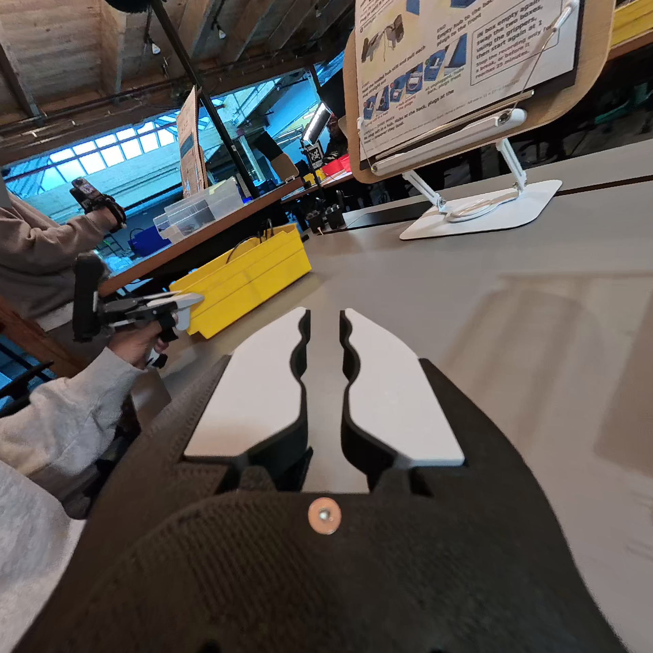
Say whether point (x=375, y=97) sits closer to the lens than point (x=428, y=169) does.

yep

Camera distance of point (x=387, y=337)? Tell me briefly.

107 millimeters from the camera.

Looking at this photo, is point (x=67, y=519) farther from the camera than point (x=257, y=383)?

yep

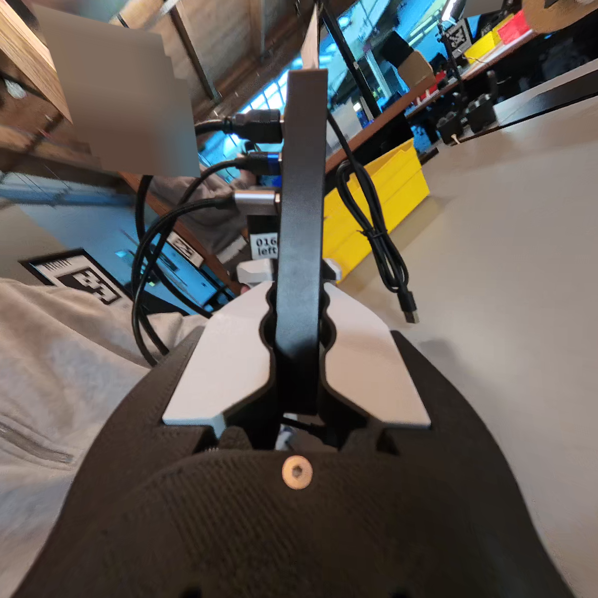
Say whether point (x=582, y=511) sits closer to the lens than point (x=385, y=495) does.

nope

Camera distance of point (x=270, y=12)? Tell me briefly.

4496 millimeters from the camera.

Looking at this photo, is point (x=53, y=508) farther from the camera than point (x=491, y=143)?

nope

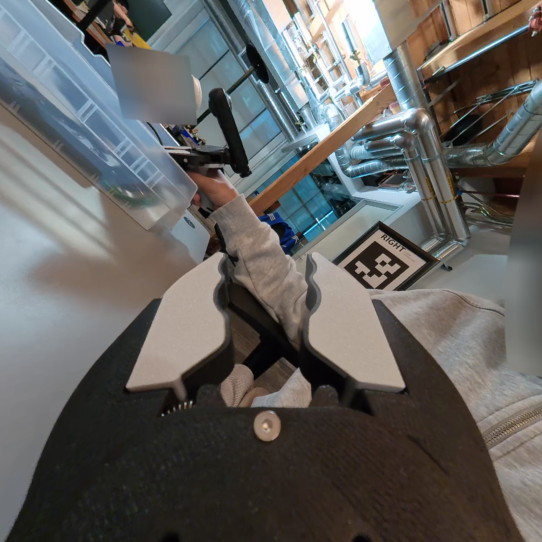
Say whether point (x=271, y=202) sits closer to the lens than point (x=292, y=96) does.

yep

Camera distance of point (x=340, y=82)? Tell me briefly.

3506 millimeters from the camera.

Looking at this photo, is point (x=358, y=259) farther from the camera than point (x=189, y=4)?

nope

